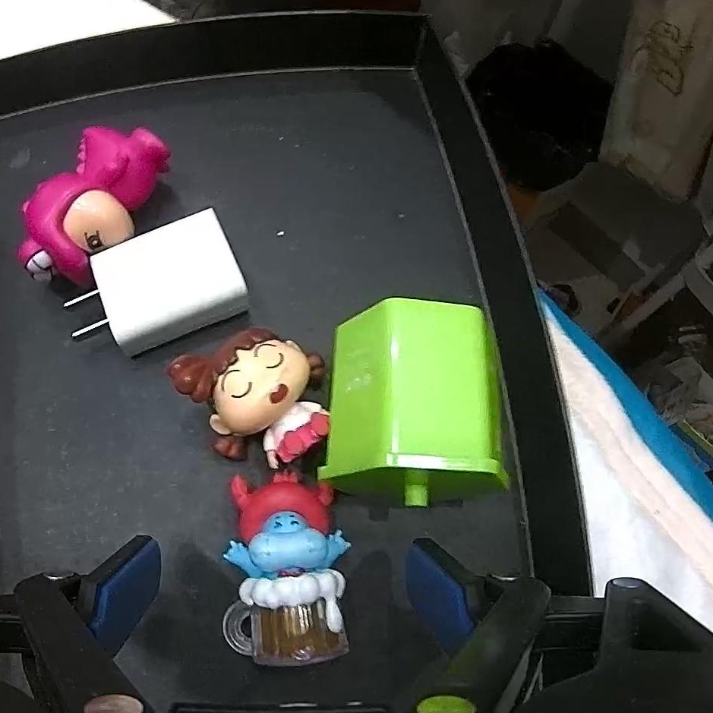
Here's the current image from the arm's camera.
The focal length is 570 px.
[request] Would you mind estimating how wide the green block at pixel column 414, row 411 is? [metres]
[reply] Around 0.048 m, I'd say.
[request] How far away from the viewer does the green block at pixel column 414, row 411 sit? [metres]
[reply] The green block at pixel column 414, row 411 sits about 0.142 m away.
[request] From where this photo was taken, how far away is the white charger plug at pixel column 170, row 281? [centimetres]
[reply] About 17.7 cm.
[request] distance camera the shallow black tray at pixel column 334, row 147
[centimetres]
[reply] About 21.5 cm from the camera.
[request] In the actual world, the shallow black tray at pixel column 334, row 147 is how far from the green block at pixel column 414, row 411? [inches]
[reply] Around 5.2 in, point to point.
